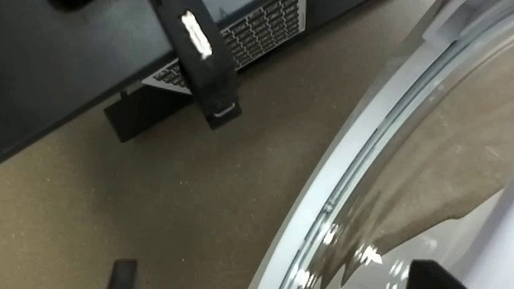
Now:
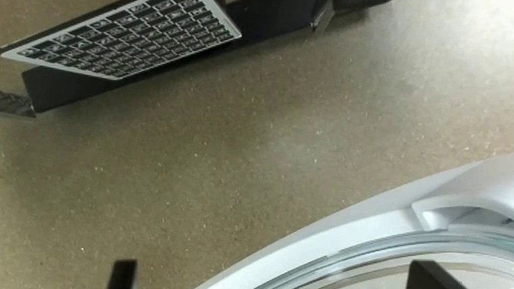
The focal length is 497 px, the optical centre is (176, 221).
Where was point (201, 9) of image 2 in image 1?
[293, 6]
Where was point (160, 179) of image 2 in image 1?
[242, 178]
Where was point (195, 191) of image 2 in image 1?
[277, 182]
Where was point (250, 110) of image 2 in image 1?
[312, 97]
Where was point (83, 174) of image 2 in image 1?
[170, 190]
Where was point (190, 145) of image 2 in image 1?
[263, 141]
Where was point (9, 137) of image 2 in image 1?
[96, 172]
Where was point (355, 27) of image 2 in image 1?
[391, 2]
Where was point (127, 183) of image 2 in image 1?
[212, 189]
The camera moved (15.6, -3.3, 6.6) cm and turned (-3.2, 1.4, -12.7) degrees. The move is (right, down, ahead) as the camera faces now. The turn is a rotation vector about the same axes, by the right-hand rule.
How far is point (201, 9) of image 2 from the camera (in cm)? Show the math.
Same point in image 1: (293, 6)
Lens distortion: small
Corrected for the turn = (293, 6) rotated by (3.2, -1.4, 12.7) degrees = (331, 5)
Parallax in x = 331 - 201 = 130 px
Pixels from centre = 331 - 176 = 155 px
Depth = (focal length * move right - pixels from centre * move ahead) / parallax = (497 * 15.6 - 155 * 6.6) / 130 = (7753.2 - 1023) / 130 = 6730.2 / 130 = 51.8 cm
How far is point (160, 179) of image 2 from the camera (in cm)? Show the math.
Same point in image 1: (242, 178)
Lens distortion: small
Corrected for the turn = (242, 178) rotated by (3.2, -1.4, 12.7) degrees = (241, 165)
Parallax in x = 241 - 160 = 81 px
Pixels from centre = 241 - 176 = 65 px
Depth = (focal length * move right - pixels from centre * move ahead) / parallax = (497 * 15.6 - 65 * 6.6) / 81 = (7753.2 - 429) / 81 = 7324.2 / 81 = 90.4 cm
